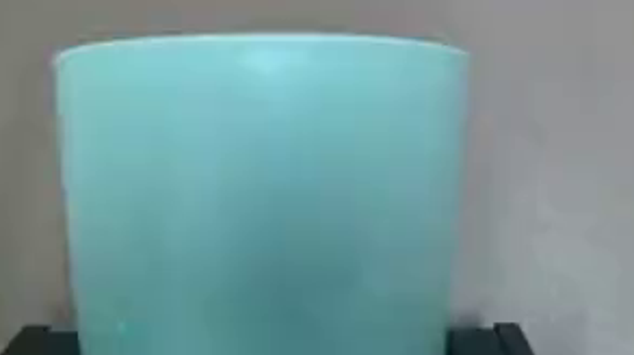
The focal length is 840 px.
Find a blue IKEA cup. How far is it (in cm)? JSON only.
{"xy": [260, 182], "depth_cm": 11.6}
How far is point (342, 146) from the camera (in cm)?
11.8
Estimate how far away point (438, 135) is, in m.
0.129
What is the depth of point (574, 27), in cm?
18.6
